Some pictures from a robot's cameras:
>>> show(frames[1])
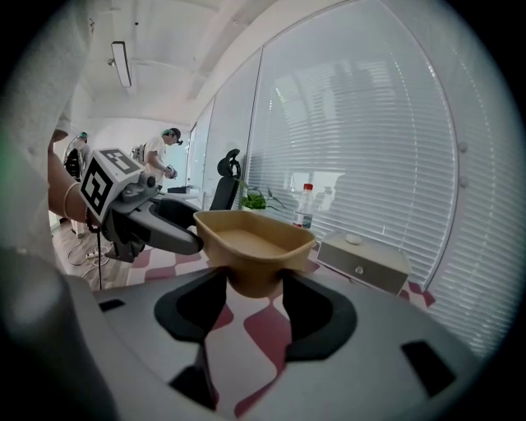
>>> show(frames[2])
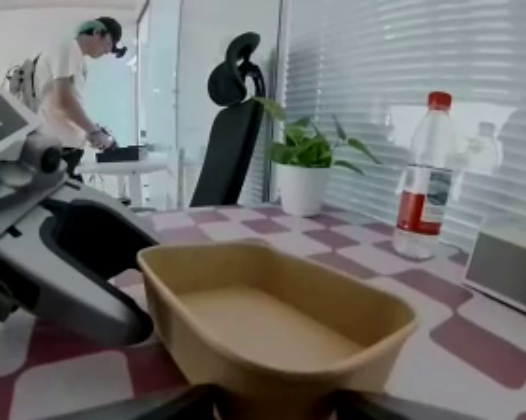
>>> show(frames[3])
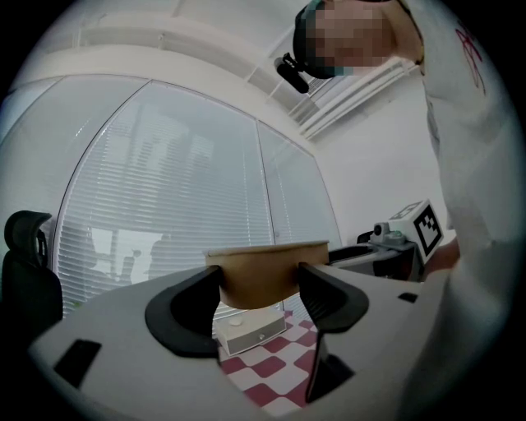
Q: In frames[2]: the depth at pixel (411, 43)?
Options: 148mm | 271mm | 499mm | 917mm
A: 499mm
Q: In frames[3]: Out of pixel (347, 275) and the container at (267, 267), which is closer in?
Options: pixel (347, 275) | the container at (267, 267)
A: pixel (347, 275)
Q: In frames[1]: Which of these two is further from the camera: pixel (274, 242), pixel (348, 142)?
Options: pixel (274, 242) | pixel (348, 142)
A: pixel (348, 142)
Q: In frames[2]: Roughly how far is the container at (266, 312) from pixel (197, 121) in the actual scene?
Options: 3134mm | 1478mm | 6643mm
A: 1478mm
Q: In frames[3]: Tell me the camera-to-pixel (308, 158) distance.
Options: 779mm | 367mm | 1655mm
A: 1655mm
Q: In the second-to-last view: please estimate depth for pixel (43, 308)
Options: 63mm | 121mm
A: 121mm
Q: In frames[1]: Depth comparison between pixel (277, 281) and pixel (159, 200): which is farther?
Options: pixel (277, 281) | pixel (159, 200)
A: pixel (159, 200)
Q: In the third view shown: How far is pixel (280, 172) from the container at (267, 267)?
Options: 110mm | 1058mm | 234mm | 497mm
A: 1058mm
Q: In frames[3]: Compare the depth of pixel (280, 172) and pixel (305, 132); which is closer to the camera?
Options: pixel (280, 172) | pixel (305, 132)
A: pixel (280, 172)
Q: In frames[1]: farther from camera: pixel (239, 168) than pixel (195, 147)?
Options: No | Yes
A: No
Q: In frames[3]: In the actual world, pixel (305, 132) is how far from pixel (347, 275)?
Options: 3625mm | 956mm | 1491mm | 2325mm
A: 2325mm
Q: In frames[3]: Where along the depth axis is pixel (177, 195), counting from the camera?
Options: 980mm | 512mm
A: 512mm
